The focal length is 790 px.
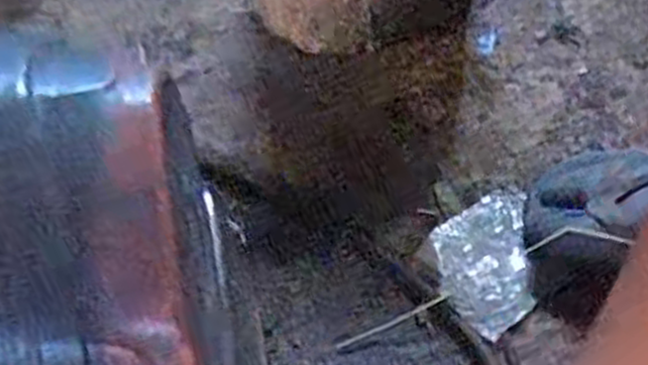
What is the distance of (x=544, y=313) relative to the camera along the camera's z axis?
506 millimetres

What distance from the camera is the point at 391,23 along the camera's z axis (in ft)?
2.27

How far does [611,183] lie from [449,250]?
0.403 ft

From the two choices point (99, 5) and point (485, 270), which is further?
point (99, 5)

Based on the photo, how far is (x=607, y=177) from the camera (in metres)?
0.53

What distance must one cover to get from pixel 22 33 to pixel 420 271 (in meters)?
0.41

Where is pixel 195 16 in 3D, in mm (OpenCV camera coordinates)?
(-108, -144, 756)

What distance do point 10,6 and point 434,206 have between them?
0.42 meters

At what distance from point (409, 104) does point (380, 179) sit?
0.09 meters

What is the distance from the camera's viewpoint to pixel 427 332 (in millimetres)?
502

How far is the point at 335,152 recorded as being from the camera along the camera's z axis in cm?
63.0

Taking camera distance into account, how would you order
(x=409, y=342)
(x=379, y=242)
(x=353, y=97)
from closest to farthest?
(x=409, y=342) → (x=379, y=242) → (x=353, y=97)

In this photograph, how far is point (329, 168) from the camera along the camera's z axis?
614 mm

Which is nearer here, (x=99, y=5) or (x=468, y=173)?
(x=468, y=173)

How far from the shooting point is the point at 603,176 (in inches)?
21.13

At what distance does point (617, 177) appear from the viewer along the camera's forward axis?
1.738 feet

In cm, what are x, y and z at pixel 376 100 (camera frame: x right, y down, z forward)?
(4.4, -6.7, 66.6)

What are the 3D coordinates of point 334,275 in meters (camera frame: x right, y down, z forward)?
(0.008, 0.063, 0.543)

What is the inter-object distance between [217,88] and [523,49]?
0.26m

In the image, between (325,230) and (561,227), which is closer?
(561,227)

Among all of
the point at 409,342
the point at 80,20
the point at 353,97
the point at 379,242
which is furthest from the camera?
the point at 80,20

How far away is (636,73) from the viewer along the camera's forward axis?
26.54 inches

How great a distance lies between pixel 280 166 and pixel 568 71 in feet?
0.86
